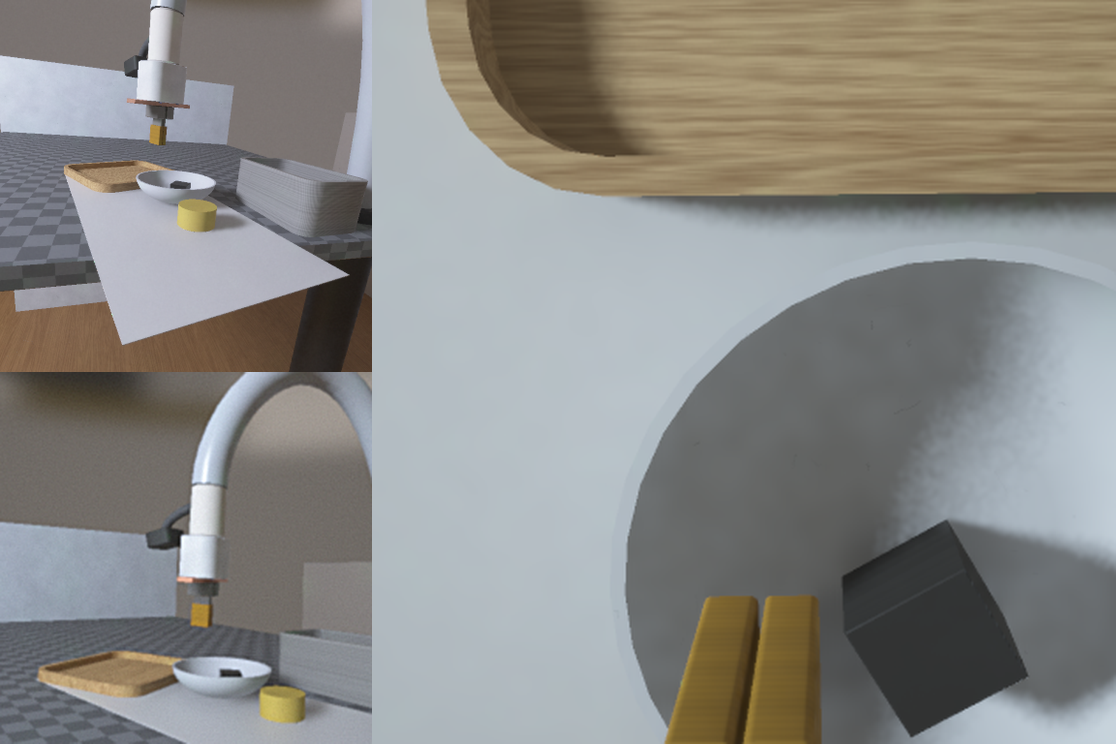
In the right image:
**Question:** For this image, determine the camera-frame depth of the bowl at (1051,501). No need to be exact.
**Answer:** 0.20 m

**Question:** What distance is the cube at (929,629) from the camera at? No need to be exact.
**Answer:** 0.18 m

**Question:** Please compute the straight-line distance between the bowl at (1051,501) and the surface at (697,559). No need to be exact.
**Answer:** 0.08 m

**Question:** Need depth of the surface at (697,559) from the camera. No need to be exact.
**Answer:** 0.20 m

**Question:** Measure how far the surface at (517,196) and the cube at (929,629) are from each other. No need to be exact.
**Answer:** 0.13 m

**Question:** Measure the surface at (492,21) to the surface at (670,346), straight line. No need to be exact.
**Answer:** 0.08 m

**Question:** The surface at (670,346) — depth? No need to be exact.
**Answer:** 0.21 m

